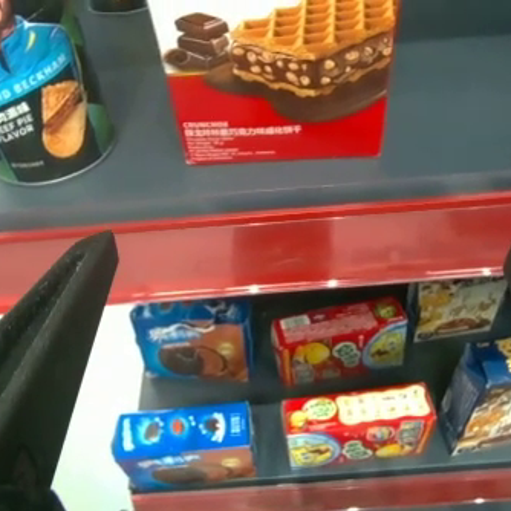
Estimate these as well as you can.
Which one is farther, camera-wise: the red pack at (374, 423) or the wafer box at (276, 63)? red pack
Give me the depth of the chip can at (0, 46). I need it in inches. 7.9
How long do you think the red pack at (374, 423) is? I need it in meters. 0.143
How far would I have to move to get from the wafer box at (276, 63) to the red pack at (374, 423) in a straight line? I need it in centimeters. 36.4
